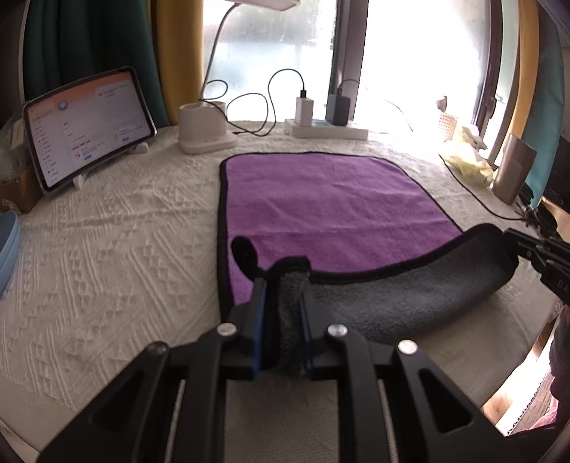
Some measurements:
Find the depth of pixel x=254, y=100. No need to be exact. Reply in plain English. The depth of pixel x=254, y=100 is 56cm.
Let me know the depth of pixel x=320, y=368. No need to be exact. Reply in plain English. In camera coordinates, pixel x=320, y=368 has a depth of 6cm.
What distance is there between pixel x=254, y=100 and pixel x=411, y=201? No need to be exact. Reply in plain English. The estimated distance from pixel x=411, y=201 to pixel x=254, y=100 is 50cm.
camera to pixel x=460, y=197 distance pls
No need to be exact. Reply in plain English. The photo places pixel x=460, y=197 at a depth of 32cm.
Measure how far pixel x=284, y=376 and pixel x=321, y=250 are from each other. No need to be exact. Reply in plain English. In the real scene, pixel x=284, y=376 and pixel x=321, y=250 are separated by 11cm, point to point.
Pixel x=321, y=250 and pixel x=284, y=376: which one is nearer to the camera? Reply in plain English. Looking at pixel x=321, y=250 and pixel x=284, y=376, what sits nearer the lens is pixel x=284, y=376.
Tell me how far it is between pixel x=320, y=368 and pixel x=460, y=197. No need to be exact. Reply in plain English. The Euclidean distance from pixel x=320, y=368 to pixel x=460, y=197 measures 41cm.
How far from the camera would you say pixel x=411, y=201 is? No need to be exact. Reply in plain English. The camera depth at pixel x=411, y=201 is 28cm.
